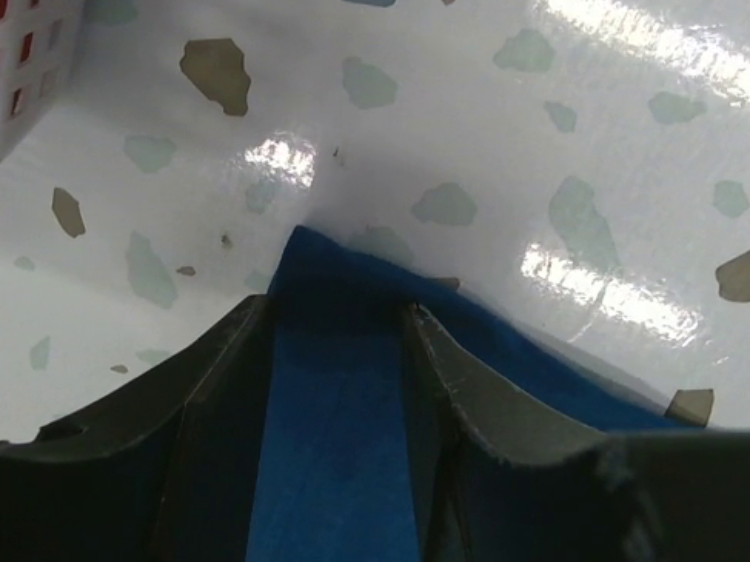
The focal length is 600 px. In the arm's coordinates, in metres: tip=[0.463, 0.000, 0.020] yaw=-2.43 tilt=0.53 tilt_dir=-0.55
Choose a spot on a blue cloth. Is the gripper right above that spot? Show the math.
Blue cloth: pixel (331, 513)
Going straight down, the gripper lands at: (338, 299)
Error right in the image ~ -0.002 m
Error up in the image ~ -0.073 m
Image right, in the arm's axes = (cos(yaw), sin(yaw)) = (cos(-2.43), sin(-2.43)) = (-0.757, -0.653)
Image up, in the arm's axes = (-sin(yaw), cos(yaw)) = (0.653, -0.757)
Move = error right * image right + error up * image up = -0.002 * (-0.757, -0.653) + (-0.073) * (0.653, -0.757) = (-0.046, 0.057) m
Goal = tip + move = (0.463, 0.000) + (-0.046, 0.057) = (0.417, 0.057) m
Length of the move = sqrt((-0.046)**2 + 0.057**2) = 0.073 m
Lined up (within 0.02 m)? 0.073 >= 0.02, so no
